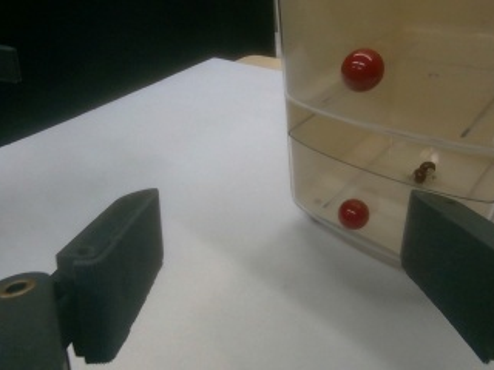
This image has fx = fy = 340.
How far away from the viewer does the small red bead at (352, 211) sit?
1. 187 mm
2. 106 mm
1

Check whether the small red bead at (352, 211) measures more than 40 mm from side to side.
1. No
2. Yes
1

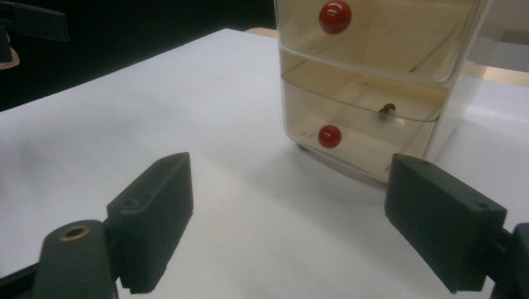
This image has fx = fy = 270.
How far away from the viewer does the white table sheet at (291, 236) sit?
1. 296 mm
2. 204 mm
2

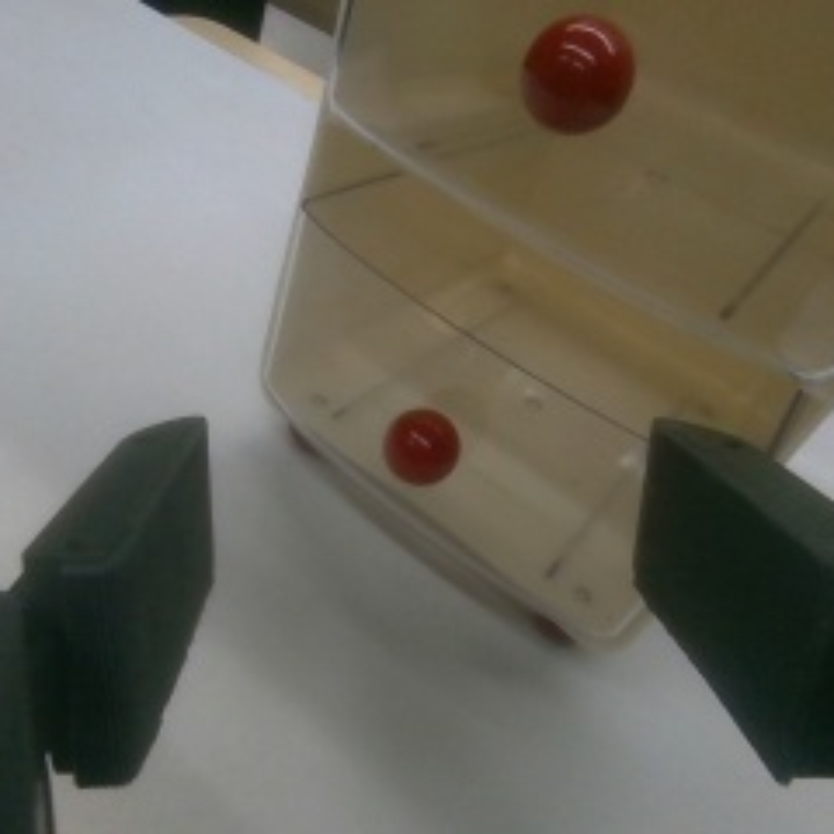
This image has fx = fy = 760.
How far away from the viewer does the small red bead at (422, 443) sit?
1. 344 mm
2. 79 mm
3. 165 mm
3

